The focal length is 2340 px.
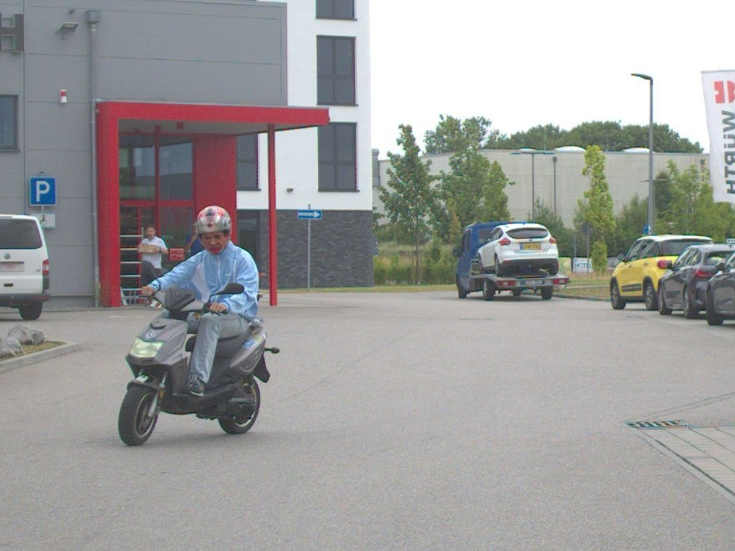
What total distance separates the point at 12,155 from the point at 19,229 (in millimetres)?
6117

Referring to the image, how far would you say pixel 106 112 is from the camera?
165ft

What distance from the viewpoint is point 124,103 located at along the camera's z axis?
50181 mm

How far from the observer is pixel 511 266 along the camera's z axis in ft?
229

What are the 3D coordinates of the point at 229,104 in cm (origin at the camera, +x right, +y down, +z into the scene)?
(-299, -369, 5093)

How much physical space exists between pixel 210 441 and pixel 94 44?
111ft

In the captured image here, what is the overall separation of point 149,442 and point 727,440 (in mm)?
4251

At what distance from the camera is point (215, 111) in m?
50.7

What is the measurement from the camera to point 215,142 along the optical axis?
55.8 metres

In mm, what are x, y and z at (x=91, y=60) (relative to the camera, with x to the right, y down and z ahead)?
(-5863, -4549, 50108)

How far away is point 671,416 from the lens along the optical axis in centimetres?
1951

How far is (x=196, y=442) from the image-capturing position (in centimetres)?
1710

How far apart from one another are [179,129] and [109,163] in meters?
3.04

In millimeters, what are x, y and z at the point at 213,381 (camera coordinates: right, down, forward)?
(-1138, 777, 17389)

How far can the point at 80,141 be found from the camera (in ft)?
164

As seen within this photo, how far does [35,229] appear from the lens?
143 ft
